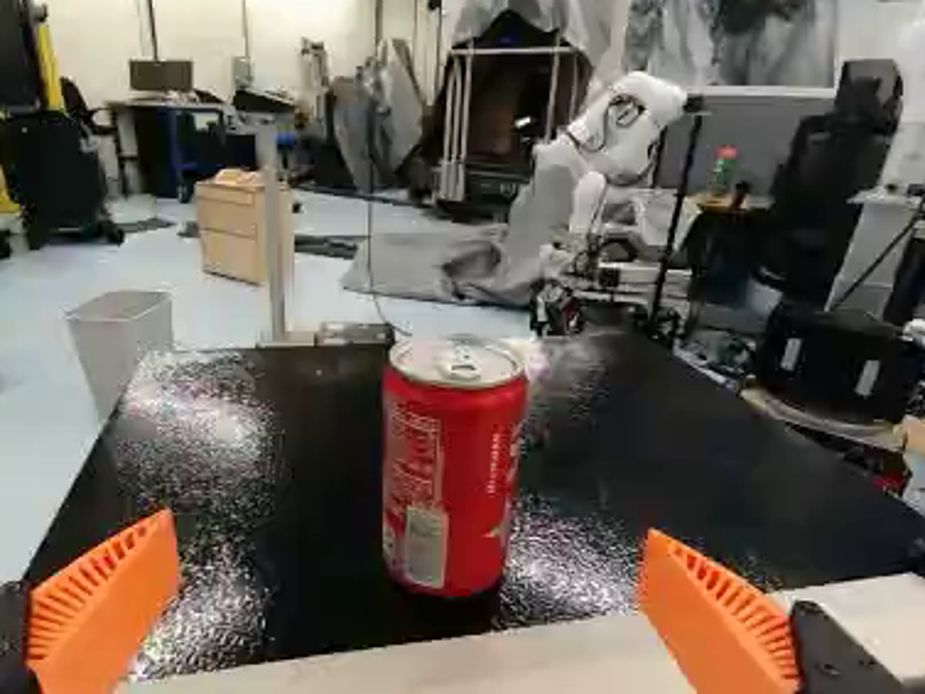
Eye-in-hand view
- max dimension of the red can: 11.2 centimetres.
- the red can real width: 5.3 centimetres.
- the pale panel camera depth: 24.7 centimetres.
